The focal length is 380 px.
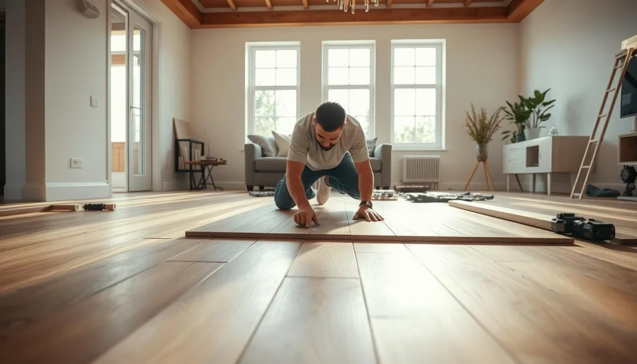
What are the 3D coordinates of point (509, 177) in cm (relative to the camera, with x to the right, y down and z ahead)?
(339, -8, 675)

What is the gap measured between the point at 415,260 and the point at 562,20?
236 inches

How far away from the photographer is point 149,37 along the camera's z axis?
5.97 meters

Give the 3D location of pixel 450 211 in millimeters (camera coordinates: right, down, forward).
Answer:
(906, 206, 2619)

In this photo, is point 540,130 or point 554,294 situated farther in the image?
point 540,130

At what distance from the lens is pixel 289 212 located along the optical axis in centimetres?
252

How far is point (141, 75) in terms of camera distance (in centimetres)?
587

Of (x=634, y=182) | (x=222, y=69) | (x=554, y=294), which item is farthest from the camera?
(x=222, y=69)

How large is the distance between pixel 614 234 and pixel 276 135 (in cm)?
527

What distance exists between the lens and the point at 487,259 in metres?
1.16

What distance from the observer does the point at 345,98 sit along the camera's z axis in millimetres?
7281

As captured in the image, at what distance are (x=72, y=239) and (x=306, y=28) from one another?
6.42 m

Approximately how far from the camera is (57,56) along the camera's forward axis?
383cm

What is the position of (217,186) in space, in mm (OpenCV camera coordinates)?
(-1896, 93, 7133)

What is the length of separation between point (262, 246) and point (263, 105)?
250 inches

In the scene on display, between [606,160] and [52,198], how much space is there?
635cm

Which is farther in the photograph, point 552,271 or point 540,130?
point 540,130

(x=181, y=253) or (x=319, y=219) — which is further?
(x=319, y=219)

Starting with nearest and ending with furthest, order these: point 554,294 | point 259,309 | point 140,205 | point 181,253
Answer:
point 259,309, point 554,294, point 181,253, point 140,205

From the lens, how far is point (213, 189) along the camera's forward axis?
6.67 meters

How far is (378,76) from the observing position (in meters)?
7.05

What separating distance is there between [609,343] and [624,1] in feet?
17.8

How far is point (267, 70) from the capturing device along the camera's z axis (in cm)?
741
